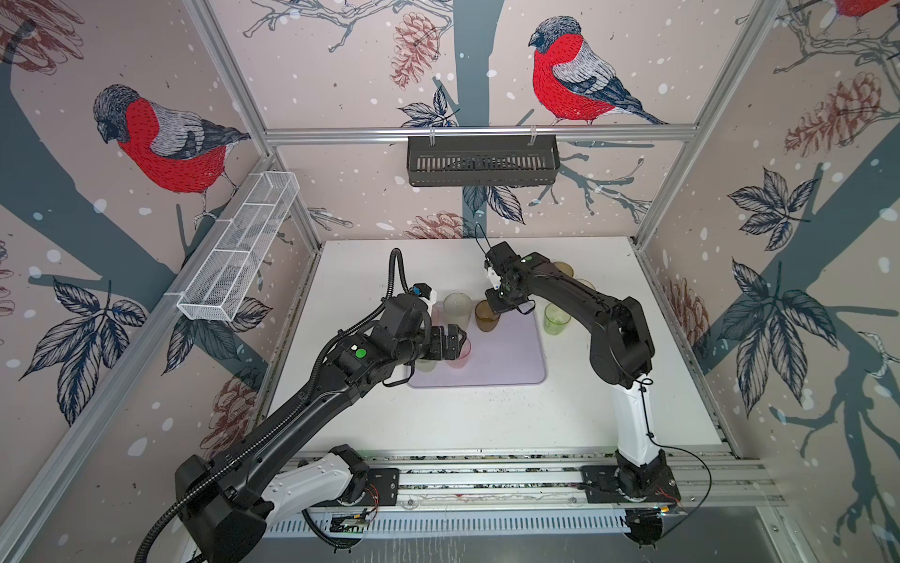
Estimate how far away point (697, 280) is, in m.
0.969
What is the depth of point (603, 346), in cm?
54.5
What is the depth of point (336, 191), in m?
1.092
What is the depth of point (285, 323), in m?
1.076
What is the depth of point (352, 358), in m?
0.506
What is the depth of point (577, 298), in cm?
60.9
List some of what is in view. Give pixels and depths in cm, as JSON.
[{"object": "white wire mesh shelf", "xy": [215, 291], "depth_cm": 71.0}, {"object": "black hanging wire basket", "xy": [431, 163], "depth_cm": 94.7}, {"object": "aluminium frame top rail", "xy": [270, 131], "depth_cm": 93.7}]
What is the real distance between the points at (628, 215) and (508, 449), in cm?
86.2
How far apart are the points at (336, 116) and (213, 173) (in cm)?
32.9
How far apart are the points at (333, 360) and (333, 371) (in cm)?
1.8
